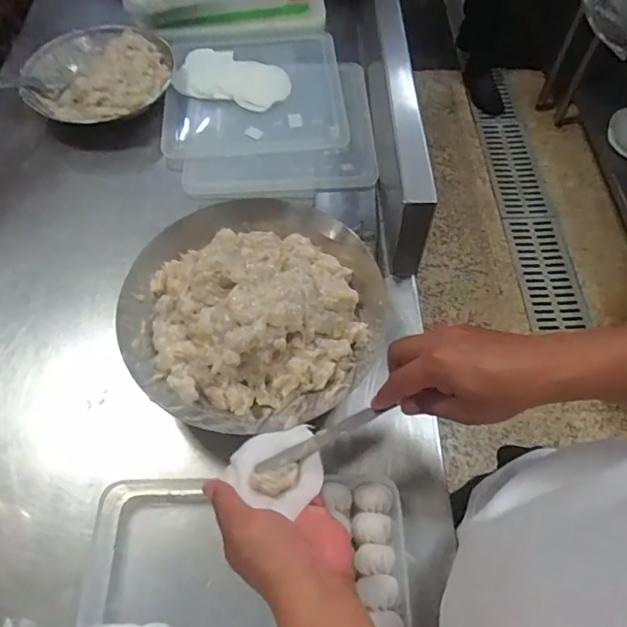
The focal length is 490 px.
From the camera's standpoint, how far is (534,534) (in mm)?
310

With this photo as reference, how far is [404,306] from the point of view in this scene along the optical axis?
0.637 m

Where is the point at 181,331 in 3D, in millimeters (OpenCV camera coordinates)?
(-147, 20, 544)

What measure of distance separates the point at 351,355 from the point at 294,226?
0.186m

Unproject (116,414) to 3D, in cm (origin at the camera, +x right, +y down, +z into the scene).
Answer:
(-22.9, 11.8, 56.9)

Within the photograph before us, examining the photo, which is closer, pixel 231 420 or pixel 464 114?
pixel 231 420

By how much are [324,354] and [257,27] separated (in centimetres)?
67.0

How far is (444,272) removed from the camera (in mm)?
1662

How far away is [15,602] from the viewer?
0.477m

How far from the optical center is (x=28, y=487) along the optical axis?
20.73 inches

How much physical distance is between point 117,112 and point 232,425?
0.541 m

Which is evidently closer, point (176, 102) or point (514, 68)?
point (176, 102)

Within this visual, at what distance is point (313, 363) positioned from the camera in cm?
53.9

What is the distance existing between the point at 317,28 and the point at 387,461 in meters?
0.786

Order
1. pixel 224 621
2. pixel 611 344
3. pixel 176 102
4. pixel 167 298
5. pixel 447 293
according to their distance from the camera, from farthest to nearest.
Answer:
1. pixel 447 293
2. pixel 176 102
3. pixel 167 298
4. pixel 224 621
5. pixel 611 344

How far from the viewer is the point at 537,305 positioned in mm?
1612

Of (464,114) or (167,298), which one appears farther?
(464,114)

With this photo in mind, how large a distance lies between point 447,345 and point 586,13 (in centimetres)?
159.8

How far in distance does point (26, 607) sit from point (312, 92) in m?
0.806

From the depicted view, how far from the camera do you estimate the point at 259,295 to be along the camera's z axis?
524mm

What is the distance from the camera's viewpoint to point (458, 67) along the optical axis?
7.162 ft

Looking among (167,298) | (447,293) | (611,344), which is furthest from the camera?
(447,293)

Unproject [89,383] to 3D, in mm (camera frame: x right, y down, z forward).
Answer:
(-271, 84, 592)
